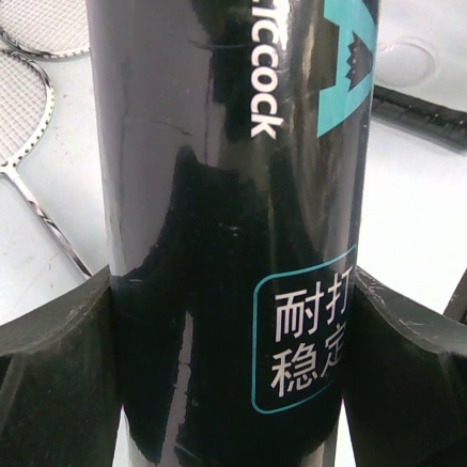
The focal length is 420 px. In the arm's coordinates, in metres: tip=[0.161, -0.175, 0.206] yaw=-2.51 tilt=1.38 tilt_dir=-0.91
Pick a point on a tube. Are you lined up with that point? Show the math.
Tube: pixel (232, 58)
Spot straight below the gripper: (236, 263)
Offset right in the image ≈ 0.013 m
Offset up in the image ≈ 0.001 m
Image right, in the arm's axes = (cos(yaw), sin(yaw)) = (cos(-2.51), sin(-2.51)) = (-0.807, -0.590)
Image up, in the arm's axes = (-sin(yaw), cos(yaw)) = (0.590, -0.807)
Move = offset right · image right + offset up · image up = 0.013 · (-0.807, -0.590) + 0.001 · (0.590, -0.807) = (-0.010, -0.008) m
Target = tip + move = (0.161, -0.175) + (-0.010, -0.008) = (0.151, -0.183) m
Distance to move = √((-0.010)² + (-0.008)²) = 0.013 m
Lined up (within 0.02 m)? 0.013 < 0.02, so yes
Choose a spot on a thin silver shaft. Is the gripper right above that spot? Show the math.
Thin silver shaft: pixel (9, 172)
Spot straight below the gripper: (236, 263)
Offset right in the image ≈ -0.273 m
Offset up in the image ≈ 0.191 m
Image right, in the arm's axes = (cos(yaw), sin(yaw)) = (cos(-2.51), sin(-2.51)) = (-0.807, -0.590)
Image up, in the arm's axes = (-sin(yaw), cos(yaw)) = (0.590, -0.807)
Move = offset right · image right + offset up · image up = -0.273 · (-0.807, -0.590) + 0.191 · (0.590, -0.807) = (0.333, 0.007) m
Target = tip + move = (0.161, -0.175) + (0.333, 0.007) = (0.494, -0.168) m
Distance to move = √(0.333² + 0.007²) = 0.333 m
Lined up (within 0.02 m)? 0.333 ≥ 0.02, so no
